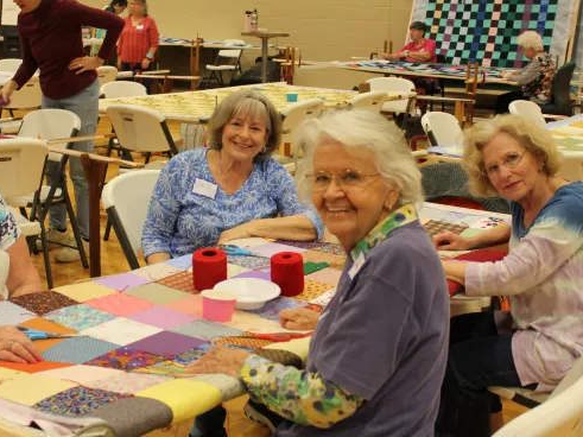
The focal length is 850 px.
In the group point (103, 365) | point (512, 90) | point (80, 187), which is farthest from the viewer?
point (512, 90)

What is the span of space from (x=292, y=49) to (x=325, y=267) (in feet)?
24.2

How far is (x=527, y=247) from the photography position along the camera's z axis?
2.32 meters

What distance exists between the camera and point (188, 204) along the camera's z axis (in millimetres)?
3008

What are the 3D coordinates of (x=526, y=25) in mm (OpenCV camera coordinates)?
(2915, -2395, 10637)

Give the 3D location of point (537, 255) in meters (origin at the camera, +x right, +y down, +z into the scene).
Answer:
(0.66, 0.10, 2.30)

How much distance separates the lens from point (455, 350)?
97.6 inches

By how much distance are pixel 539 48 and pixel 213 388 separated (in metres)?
8.15

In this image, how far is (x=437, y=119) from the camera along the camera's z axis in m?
4.97

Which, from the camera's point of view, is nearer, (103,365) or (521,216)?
(103,365)

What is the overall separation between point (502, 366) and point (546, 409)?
1.24 metres

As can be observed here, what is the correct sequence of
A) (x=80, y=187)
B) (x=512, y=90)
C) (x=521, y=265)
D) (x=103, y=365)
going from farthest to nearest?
1. (x=512, y=90)
2. (x=80, y=187)
3. (x=521, y=265)
4. (x=103, y=365)

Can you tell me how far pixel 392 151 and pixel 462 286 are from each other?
0.84 metres

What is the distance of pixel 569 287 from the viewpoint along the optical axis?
7.63ft

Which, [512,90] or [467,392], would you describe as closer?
[467,392]

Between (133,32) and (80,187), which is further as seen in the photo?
(133,32)

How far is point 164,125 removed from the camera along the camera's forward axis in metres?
5.01

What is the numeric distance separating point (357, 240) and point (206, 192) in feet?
4.66

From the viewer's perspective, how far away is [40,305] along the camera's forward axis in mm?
2038

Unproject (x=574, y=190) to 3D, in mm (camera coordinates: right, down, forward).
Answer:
(782, -77, 2378)

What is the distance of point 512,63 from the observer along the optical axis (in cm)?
1086

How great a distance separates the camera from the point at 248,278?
88.9 inches

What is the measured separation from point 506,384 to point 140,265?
137cm
